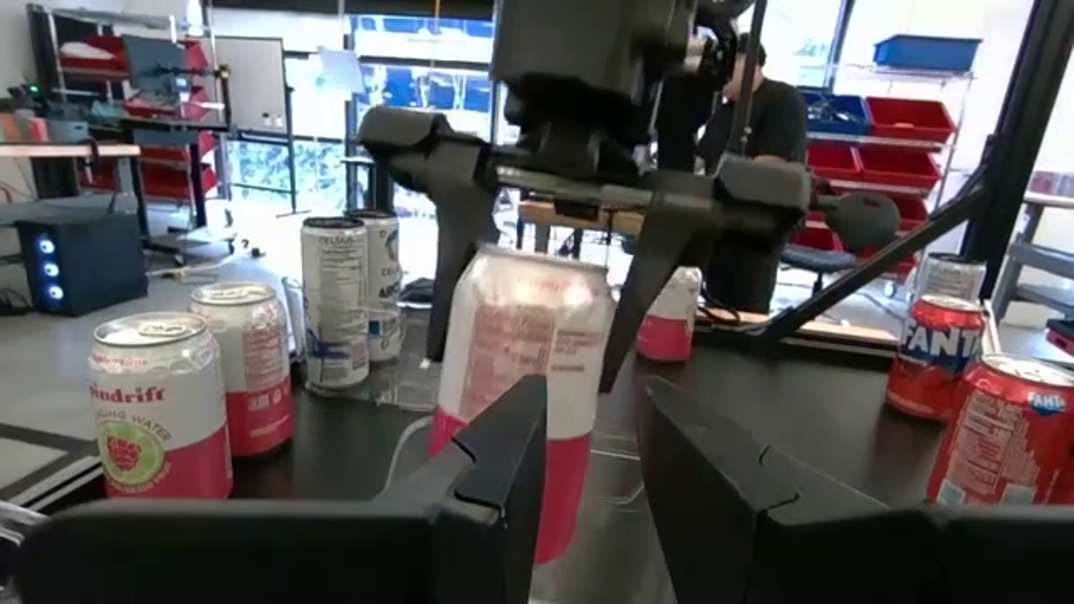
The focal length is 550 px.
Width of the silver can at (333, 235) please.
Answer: ~57mm
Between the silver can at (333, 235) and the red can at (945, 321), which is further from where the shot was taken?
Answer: the red can
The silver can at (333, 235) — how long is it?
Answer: ~167mm
